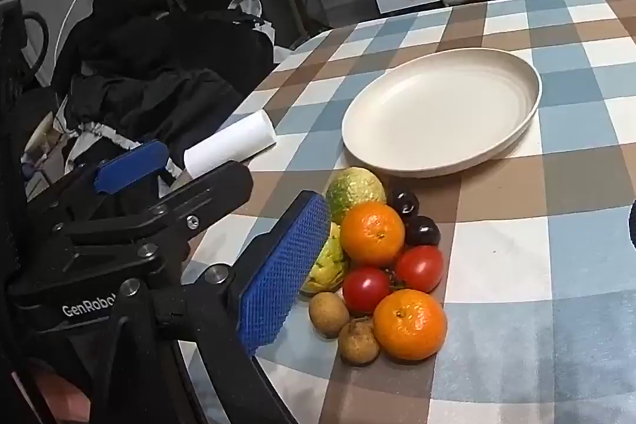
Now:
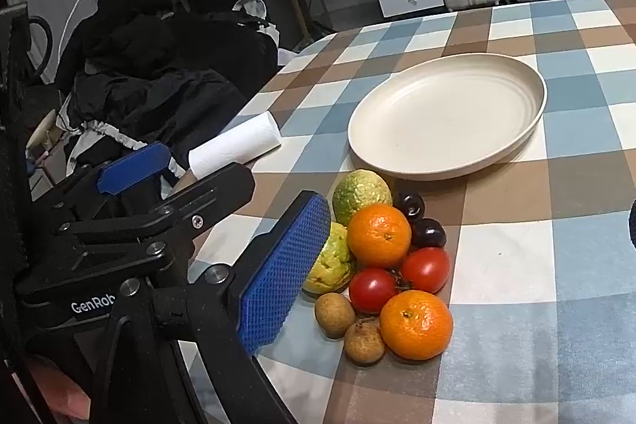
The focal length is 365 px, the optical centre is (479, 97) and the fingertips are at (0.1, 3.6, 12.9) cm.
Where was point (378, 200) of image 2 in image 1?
[371, 198]
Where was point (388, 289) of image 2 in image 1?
[382, 288]
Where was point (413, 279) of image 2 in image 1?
[407, 278]
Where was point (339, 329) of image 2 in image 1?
[334, 329]
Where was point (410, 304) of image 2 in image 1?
[403, 304]
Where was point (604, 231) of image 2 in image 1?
[600, 227]
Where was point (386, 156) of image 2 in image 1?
[380, 153]
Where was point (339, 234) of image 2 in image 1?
[333, 233]
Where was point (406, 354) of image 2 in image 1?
[399, 354]
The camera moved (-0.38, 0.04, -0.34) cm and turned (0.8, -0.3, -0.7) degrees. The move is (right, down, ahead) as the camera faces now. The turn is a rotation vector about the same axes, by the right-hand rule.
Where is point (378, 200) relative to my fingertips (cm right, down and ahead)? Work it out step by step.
In image 1: (371, 198)
Lens distortion: small
Without the rotation = (371, 198) rotated by (-0.8, 0.3, 0.7) degrees = (371, 202)
Disparity in x = 371 − 378 = -7 px, too small to triangulate
Estimated depth ≈ 24.0 cm
Right of the camera ≈ -7.0 cm
Down from the camera ≈ 7.2 cm
Offset = (right, down, depth) − fingertips = (-7.0, 7.2, 24.0) − (0.1, 3.6, 12.9) = (-7.1, 3.6, 11.1) cm
Is that point where the fingertips would close? no
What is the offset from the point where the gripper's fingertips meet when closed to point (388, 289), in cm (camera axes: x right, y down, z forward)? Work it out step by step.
In image 1: (382, 288)
Lens distortion: too large to triangulate
Estimated depth ≈ 19.3 cm
Right of the camera ≈ -5.5 cm
Down from the camera ≈ 11.6 cm
Offset = (right, down, depth) − fingertips = (-5.5, 11.6, 19.3) − (0.1, 3.6, 12.9) = (-5.6, 8.0, 6.4) cm
Is that point where the fingertips would close? no
